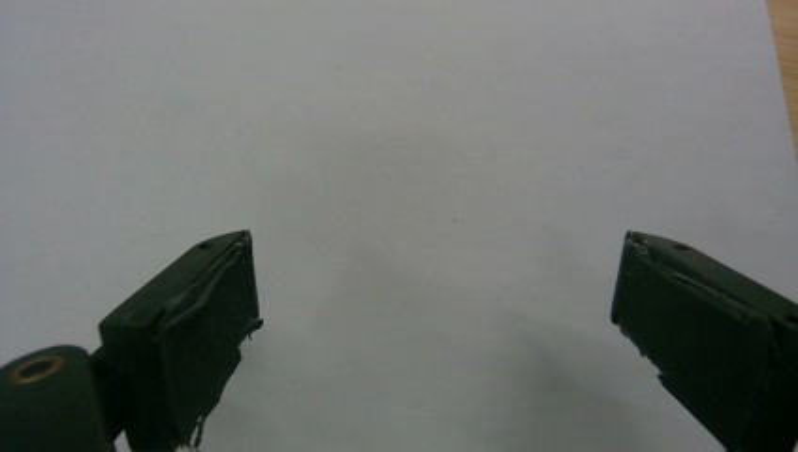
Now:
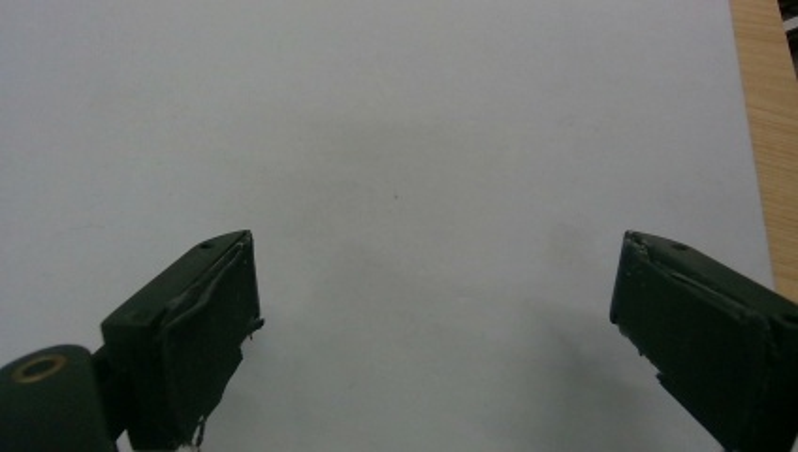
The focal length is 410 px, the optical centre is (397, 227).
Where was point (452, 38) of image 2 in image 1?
[504, 66]
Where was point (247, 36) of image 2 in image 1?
[306, 55]
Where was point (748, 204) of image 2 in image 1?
out of view
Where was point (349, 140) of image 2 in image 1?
[407, 162]
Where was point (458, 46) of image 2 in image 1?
[510, 74]
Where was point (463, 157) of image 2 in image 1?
[519, 184]
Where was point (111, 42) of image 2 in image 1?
[176, 55]
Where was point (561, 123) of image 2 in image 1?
[613, 155]
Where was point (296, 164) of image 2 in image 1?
[356, 184]
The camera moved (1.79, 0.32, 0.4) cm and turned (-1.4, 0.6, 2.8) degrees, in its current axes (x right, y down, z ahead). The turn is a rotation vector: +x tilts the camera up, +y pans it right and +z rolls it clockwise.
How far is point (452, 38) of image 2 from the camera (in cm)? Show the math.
Match in image 1: (504, 66)
Lens distortion: small
Corrected for the turn = (504, 66) rotated by (1.4, -0.6, -2.8) degrees = (492, 50)
Shift in x = 492 − 452 = 40 px
Pixels from centre = 492 − 397 = 95 px
Depth = (focal length × move right − pixels from centre × move ahead) / shift = (410 × 1.79 − 95 × 0.4) / 40 = (733.9 − 38) / 40 = 695.9 / 40 = 17.4 cm
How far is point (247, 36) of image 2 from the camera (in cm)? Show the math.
Match in image 1: (306, 55)
Lens distortion: small
Corrected for the turn = (306, 55) rotated by (1.4, -0.6, -2.8) degrees = (292, 47)
Shift in x = 292 − 247 = 45 px
Pixels from centre = 292 − 397 = -105 px
Depth = (focal length × move right − pixels from centre × move ahead) / shift = (410 × 1.79 − (-105) × 0.4) / 45 = (733.9 − (-42)) / 45 = 775.9 / 45 = 17.2 cm
